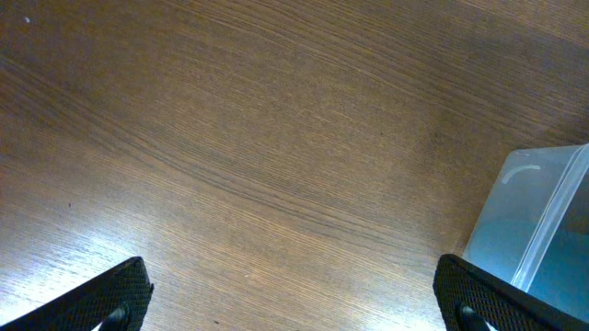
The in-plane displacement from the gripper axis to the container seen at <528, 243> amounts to 16.5cm to the right and 6.8cm down.
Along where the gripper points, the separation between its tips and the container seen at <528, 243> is 9.3cm.
